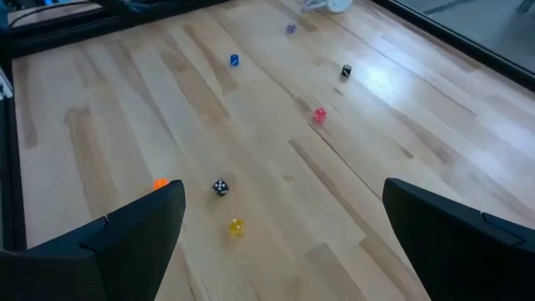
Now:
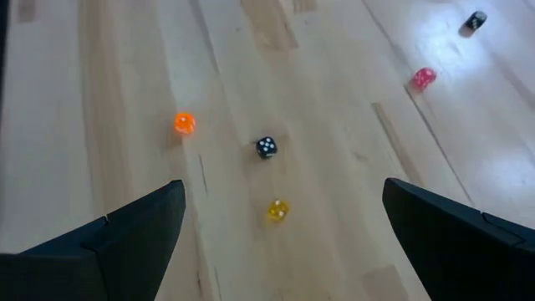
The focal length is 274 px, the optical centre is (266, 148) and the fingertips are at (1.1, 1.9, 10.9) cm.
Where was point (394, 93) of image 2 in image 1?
[303, 130]
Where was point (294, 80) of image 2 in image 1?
[232, 139]
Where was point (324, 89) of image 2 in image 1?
[254, 139]
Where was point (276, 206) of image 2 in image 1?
[235, 223]
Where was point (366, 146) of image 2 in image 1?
[291, 169]
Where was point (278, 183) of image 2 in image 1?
[234, 209]
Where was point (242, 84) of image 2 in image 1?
[196, 150]
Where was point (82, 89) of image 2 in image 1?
[81, 182]
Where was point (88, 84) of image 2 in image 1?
[85, 178]
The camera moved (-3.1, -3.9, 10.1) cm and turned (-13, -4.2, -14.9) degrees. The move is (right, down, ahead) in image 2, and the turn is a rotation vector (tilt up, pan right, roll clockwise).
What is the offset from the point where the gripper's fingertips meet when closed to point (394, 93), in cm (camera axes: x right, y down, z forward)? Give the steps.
In image 1: (303, 130)
Lens distortion: small
With the camera's turn undone = (303, 130) rotated by (13, 4.2, 14.9) degrees = (337, 79)
Shift in x = 337 - 394 = -57 px
Pixels from centre = 337 - 266 = 71 px
Depth = (focal length * move right - pixels from centre * move ahead) / shift = (274 * (-3.1) - 71 * 10.1) / (-57) = (-849.4 - 717.1) / (-57) = -1566.5 / (-57) = 27.5 cm
Right of the camera ≈ 13.0 cm
Down from the camera ≈ -5.6 cm
From the fingertips = (right, down, depth) - fingertips = (13.0, -5.6, 27.5) - (1.1, 1.9, 10.9) = (11.9, -7.5, 16.6) cm
Between the fingers? no
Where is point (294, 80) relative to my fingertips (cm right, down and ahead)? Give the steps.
In image 1: (232, 139)
Lens distortion: small
With the camera's turn undone = (232, 139) rotated by (13, 4.2, 14.9) degrees = (263, 70)
Shift in x = 263 - 294 = -31 px
Pixels from centre = 263 - 266 = -3 px
Depth = (focal length * move right - pixels from centre * move ahead) / shift = (274 * (-3.1) - (-3) * 10.1) / (-31) = (-849.4 - (-30.3)) / (-31) = -819.1 / (-31) = 26.4 cm
Right of the camera = (x - centre x) * depth / focal length = (294 - 266) * 26.4 / 274 = 2.7 cm
Down from the camera = (y - centre y) * depth / focal length = (80 - 148) * 26.4 / 274 = -6.6 cm
From the fingertips = (right, down, depth) - fingertips = (2.7, -6.6, 26.4) - (1.1, 1.9, 10.9) = (1.6, -8.5, 15.5) cm
Between the fingers? no
